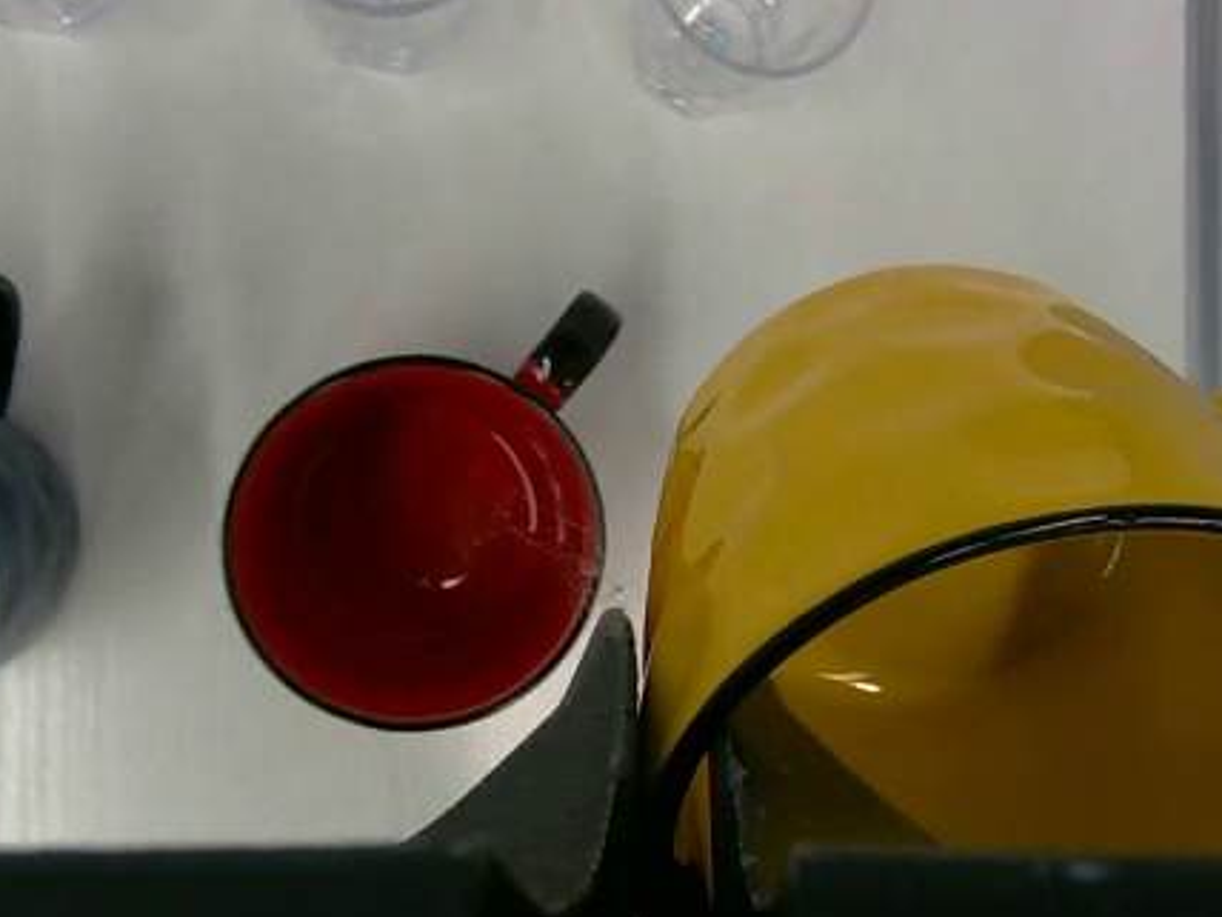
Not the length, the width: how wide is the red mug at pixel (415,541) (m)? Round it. 0.09
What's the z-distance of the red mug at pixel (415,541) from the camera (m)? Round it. 0.34
